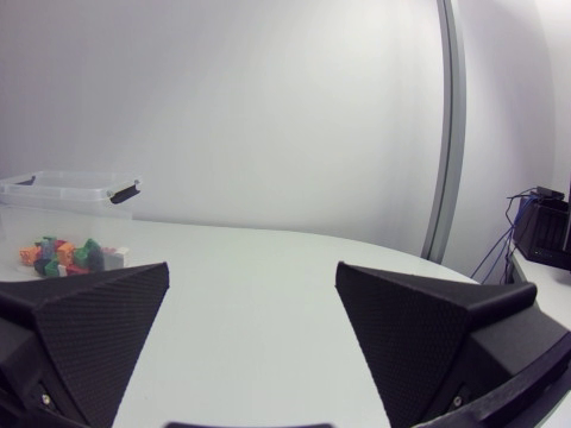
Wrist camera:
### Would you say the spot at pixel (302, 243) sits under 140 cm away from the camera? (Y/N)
Y

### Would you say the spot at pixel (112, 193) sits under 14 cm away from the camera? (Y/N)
N

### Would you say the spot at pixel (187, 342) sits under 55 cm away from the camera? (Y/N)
Y

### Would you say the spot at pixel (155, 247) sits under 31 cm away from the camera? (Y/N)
N

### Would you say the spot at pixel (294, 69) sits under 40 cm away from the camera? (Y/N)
N

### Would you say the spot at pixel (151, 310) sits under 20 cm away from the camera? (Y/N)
Y

